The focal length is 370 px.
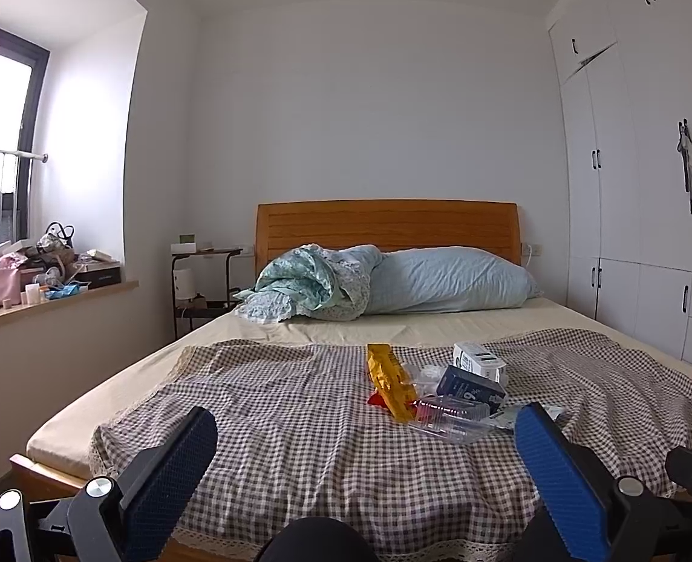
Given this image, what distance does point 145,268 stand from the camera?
6.582ft

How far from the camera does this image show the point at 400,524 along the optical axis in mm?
410

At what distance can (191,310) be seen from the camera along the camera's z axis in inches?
84.61

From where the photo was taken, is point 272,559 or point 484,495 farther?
point 484,495

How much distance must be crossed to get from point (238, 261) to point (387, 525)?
2018mm

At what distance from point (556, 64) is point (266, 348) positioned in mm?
2863

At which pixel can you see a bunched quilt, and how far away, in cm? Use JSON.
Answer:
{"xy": [309, 283], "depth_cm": 158.7}

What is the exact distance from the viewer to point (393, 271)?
179.1 cm

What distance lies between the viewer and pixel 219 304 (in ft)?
7.238

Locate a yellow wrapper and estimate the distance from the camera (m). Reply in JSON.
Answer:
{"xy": [388, 381], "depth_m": 0.744}

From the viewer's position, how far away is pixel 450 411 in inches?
23.62

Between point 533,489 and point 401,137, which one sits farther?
point 401,137

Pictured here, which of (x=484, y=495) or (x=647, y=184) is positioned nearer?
(x=484, y=495)

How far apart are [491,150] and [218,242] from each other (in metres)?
2.018

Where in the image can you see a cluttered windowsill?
(6, 286)

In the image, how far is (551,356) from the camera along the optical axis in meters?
1.008

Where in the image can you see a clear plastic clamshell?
(451, 420)

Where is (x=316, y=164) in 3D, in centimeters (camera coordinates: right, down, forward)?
(-20.3, -79.5, 245.2)

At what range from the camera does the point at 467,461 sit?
50.3cm

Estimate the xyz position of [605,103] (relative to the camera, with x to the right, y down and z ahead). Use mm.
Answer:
(1559, -1126, 1685)

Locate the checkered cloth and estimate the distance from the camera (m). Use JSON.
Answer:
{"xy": [279, 431], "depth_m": 0.613}

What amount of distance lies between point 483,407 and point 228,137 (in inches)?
98.90

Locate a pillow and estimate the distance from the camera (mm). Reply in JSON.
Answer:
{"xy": [451, 280], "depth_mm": 1710}
